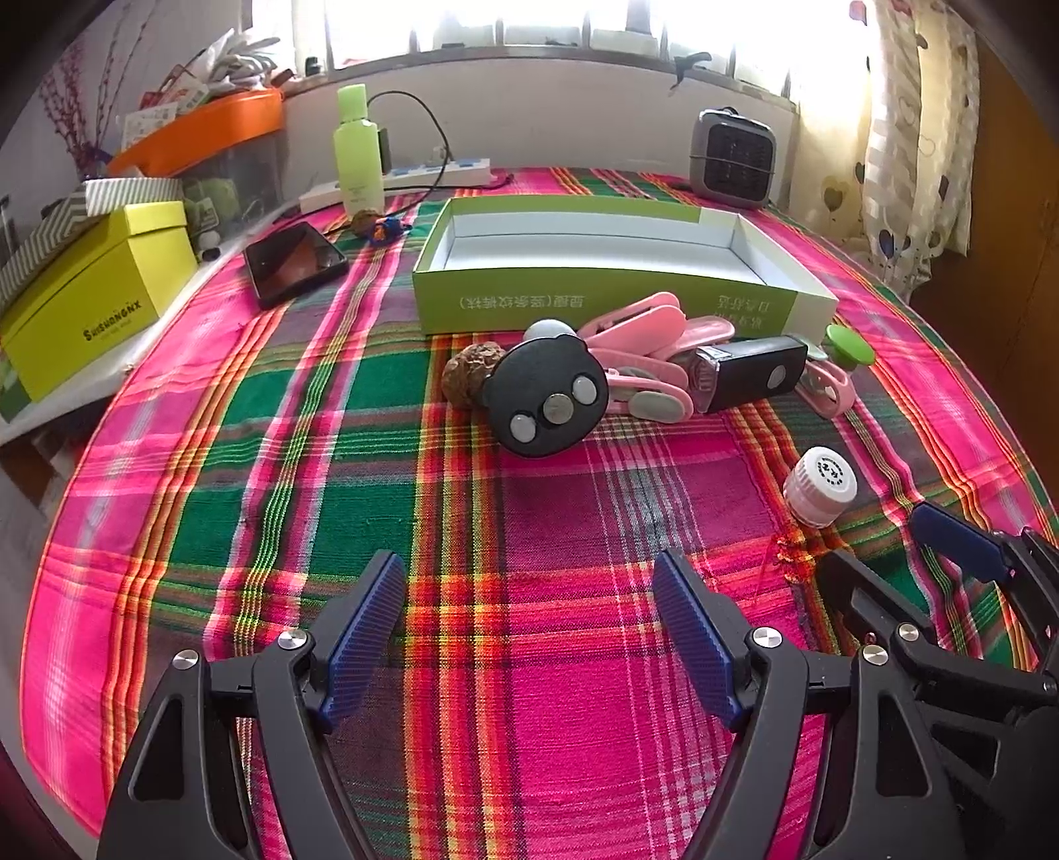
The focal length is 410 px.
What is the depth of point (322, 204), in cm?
40.8
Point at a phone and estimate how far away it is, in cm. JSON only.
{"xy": [290, 262], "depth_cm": 26.3}
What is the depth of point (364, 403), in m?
0.170
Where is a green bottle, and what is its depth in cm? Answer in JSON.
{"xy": [357, 159], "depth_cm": 30.4}
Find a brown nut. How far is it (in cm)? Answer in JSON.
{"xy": [462, 381], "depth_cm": 15.1}
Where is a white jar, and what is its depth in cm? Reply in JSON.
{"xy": [821, 483], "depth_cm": 11.8}
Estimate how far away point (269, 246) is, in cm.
29.2
